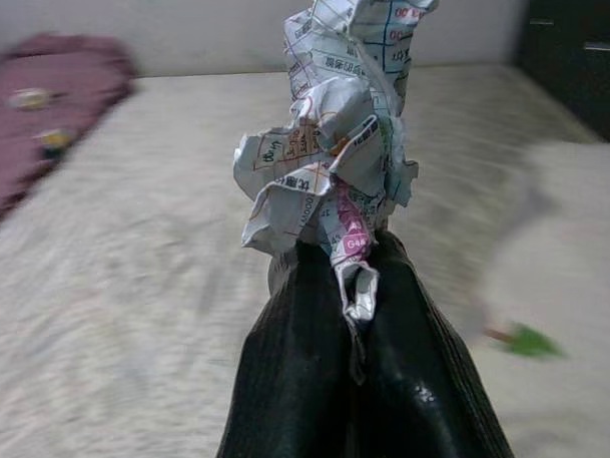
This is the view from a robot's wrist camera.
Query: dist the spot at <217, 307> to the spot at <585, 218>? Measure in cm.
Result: I'd say 47.0 cm.
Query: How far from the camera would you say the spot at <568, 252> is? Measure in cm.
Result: About 42.5 cm from the camera.
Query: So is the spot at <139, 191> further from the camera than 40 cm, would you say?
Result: Yes.
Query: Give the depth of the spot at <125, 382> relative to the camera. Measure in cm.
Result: The spot at <125, 382> sits about 49.4 cm away.
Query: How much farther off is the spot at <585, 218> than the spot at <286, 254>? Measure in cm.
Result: 37.7 cm.
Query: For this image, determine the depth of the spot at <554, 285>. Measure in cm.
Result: Roughly 40.3 cm.
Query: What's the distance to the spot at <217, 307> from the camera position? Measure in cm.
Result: 57.7 cm.
